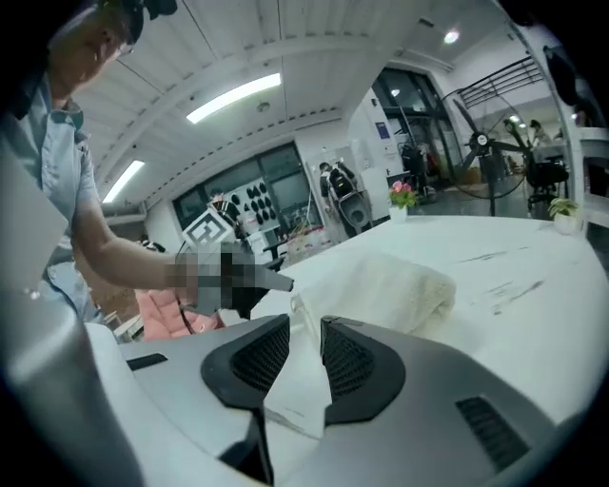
From the camera, the spot at [419, 193] is more distant than the spot at [338, 298] by 2.75 metres.
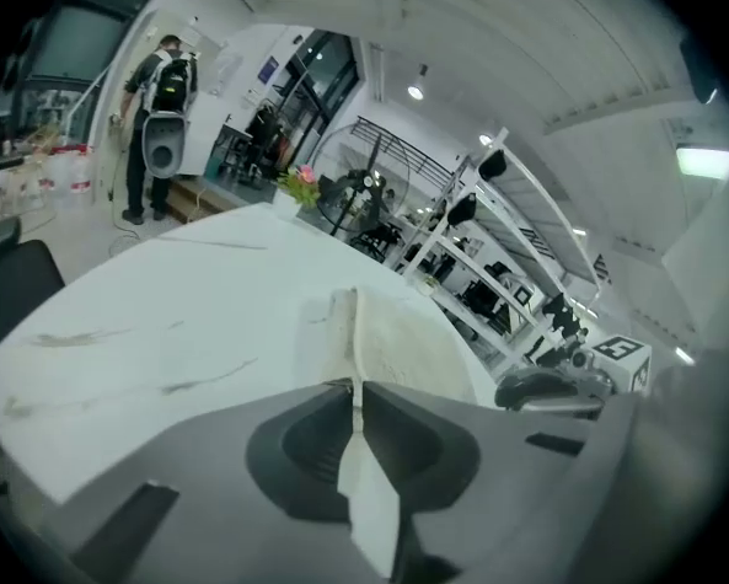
From the camera, the spot at [491, 267] is more distant than the spot at [369, 226] by 1.17 metres.
